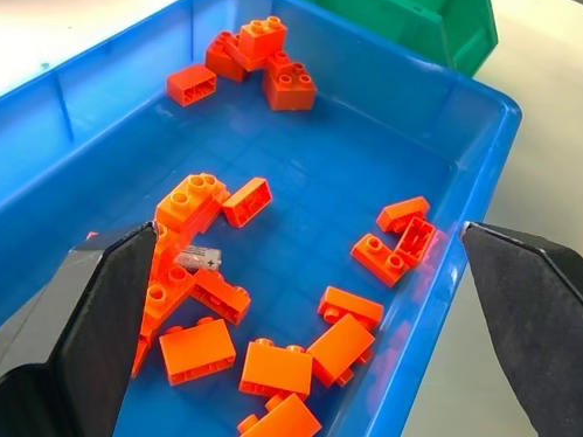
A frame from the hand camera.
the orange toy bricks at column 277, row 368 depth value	8 inches
